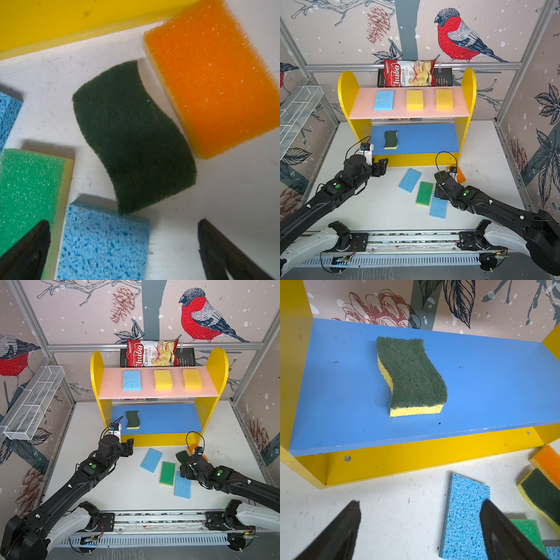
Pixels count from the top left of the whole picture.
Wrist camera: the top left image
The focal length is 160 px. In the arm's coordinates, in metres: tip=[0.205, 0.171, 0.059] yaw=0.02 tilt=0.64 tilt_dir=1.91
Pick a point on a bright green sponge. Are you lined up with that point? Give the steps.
Bright green sponge: at (27, 198)
Going straight down, the gripper lands at: (130, 211)
Error right in the image ≈ -0.097 m
Error up in the image ≈ 0.005 m
Image right, in the arm's axes = (cos(yaw), sin(yaw)) = (cos(0.02), sin(0.02)) = (1.000, 0.020)
Image up, in the arm's axes = (-sin(yaw), cos(yaw)) = (-0.020, 1.000)
Move = error right × image right + error up × image up = -0.097 × (1.000, 0.020) + 0.005 × (-0.020, 1.000) = (-0.097, 0.003) m
New position = tip + move = (0.205, 0.171) + (-0.097, 0.003) = (0.108, 0.174) m
Distance to move = √((-0.097)² + 0.003²) = 0.097 m
Lined up (within 0.02 m)? 0.097 ≥ 0.02, so no
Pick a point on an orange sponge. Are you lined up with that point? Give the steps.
Orange sponge: at (216, 80)
Going straight down, the gripper lands at: (130, 211)
Error right in the image ≈ 0.069 m
Error up in the image ≈ 0.095 m
Image right, in the arm's axes = (cos(yaw), sin(yaw)) = (cos(0.02), sin(0.02)) = (1.000, 0.020)
Image up, in the arm's axes = (-sin(yaw), cos(yaw)) = (-0.020, 1.000)
Move = error right × image right + error up × image up = 0.069 × (1.000, 0.020) + 0.095 × (-0.020, 1.000) = (0.067, 0.096) m
New position = tip + move = (0.205, 0.171) + (0.067, 0.096) = (0.272, 0.267) m
Distance to move = √(0.067² + 0.096²) = 0.117 m
Lined up (within 0.02 m)? 0.117 ≥ 0.02, so no
